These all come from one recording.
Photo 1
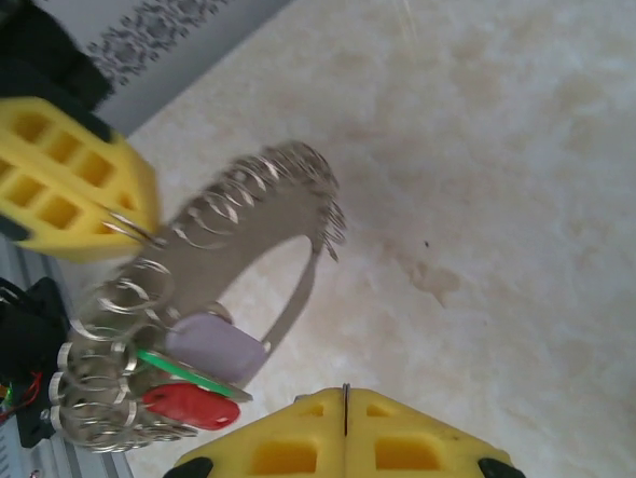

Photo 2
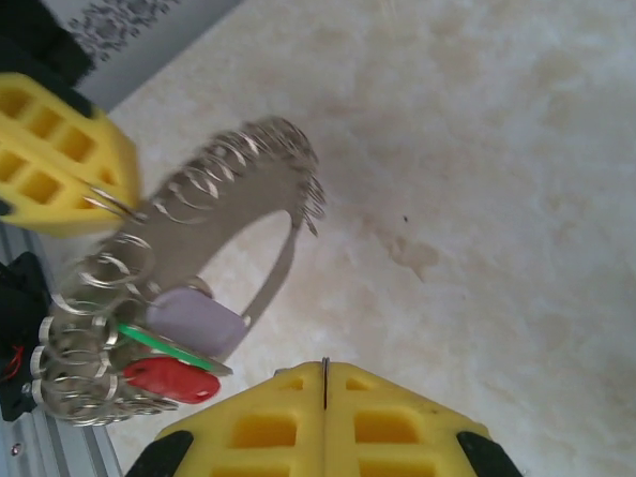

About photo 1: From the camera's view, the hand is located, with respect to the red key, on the right.
